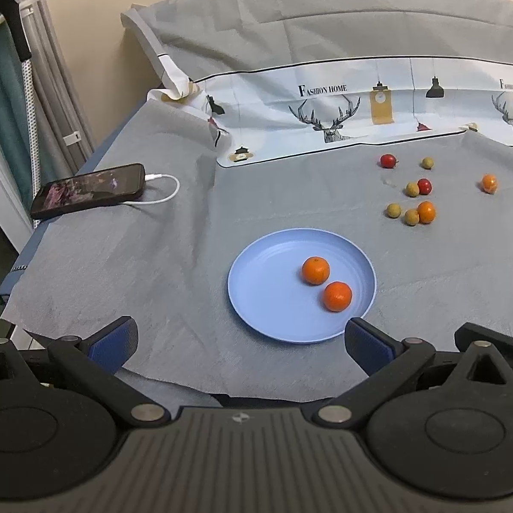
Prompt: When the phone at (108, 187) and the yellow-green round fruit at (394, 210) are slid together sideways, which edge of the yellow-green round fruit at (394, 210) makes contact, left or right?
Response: left

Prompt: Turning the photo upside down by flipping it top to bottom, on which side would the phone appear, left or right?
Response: left

